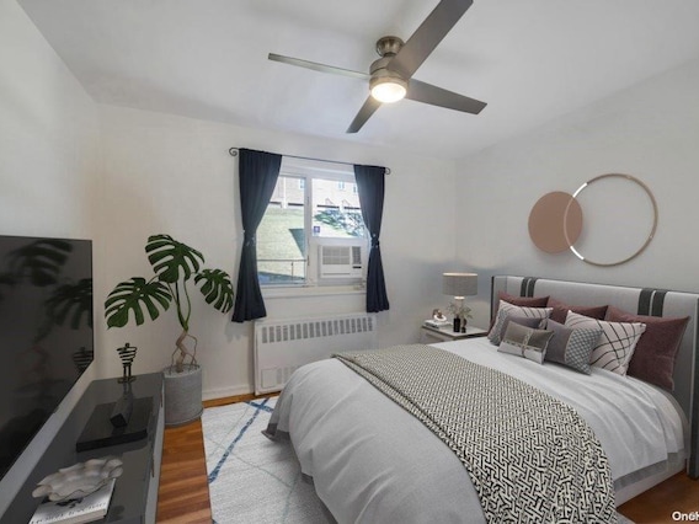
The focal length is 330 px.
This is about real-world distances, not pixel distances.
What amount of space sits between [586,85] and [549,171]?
0.79m

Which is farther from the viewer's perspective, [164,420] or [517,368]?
[164,420]

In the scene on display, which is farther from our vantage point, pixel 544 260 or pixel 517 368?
pixel 544 260

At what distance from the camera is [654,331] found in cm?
194

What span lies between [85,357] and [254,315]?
51.5 inches

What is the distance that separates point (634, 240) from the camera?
2362 mm

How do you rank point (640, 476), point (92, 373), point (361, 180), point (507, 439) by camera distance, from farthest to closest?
point (361, 180) > point (92, 373) > point (640, 476) > point (507, 439)

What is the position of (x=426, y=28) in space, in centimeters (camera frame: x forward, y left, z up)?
(137, -32, 97)

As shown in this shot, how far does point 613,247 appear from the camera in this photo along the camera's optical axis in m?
2.48

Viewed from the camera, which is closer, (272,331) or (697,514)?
(697,514)

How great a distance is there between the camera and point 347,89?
2377 millimetres

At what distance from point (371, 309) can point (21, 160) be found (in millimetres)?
2839

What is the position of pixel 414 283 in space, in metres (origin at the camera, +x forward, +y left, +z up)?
(3.94, -0.79, -0.26)

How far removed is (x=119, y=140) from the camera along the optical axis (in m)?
2.75

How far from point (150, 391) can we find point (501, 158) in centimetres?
372

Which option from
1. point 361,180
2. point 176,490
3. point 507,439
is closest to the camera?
point 507,439

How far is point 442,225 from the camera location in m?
4.09

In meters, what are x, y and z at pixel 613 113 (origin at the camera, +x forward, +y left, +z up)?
(2.46, -2.02, 1.13)

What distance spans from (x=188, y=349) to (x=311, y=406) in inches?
66.3

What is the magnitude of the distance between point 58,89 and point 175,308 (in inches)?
67.0

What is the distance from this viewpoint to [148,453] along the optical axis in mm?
1565

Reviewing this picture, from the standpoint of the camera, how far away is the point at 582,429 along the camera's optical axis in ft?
4.60

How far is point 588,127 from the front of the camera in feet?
8.63
